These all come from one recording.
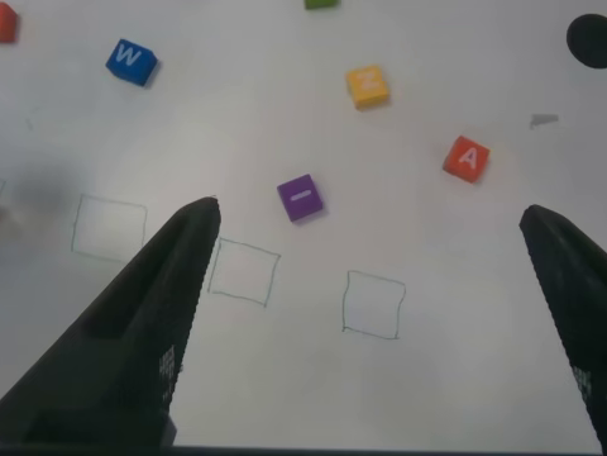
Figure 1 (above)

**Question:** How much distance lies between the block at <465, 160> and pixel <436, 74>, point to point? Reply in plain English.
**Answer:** They're about 3.6 inches apart.

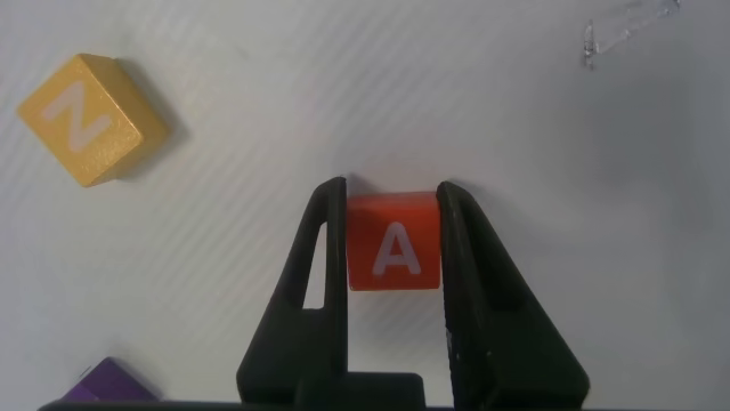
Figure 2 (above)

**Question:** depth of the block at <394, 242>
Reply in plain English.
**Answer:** I'd say 4.6 inches.

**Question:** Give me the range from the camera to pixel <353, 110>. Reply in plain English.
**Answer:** Estimated at 4.8 inches.

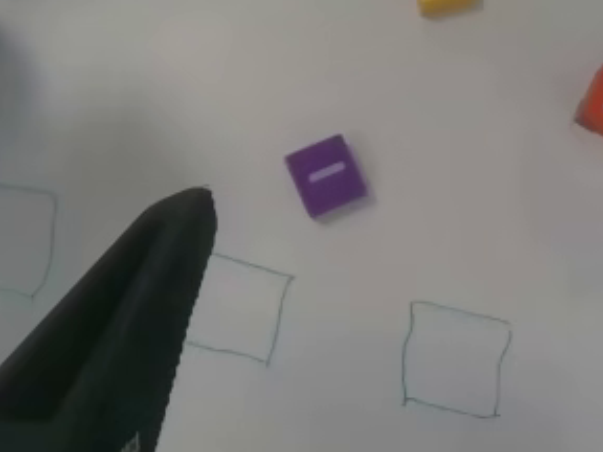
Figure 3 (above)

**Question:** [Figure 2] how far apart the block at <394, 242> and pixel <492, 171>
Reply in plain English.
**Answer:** ~1.7 inches

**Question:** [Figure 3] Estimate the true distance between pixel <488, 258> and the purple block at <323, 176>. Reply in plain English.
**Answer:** About 3.5 inches apart.

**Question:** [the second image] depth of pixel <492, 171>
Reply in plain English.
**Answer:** 4.9 inches from the camera.

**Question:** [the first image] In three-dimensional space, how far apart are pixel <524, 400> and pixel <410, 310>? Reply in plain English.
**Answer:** Roughly 4.7 inches in a straight line.

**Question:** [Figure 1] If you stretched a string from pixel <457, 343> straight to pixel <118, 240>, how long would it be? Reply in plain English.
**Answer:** About 11.7 inches apart.

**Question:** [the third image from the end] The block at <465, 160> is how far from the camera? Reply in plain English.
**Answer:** The camera is 13.6 inches from the block at <465, 160>.

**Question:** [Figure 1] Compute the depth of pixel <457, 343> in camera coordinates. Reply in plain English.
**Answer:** I'd say 13.1 inches.

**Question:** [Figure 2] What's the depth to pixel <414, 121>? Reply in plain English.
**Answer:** Somewhere near 4.8 inches.

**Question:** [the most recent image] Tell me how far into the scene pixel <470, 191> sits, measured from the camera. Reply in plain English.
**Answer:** The camera is 13.1 inches from pixel <470, 191>.

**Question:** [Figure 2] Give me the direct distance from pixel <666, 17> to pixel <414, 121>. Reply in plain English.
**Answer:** Looks like 3.2 inches.

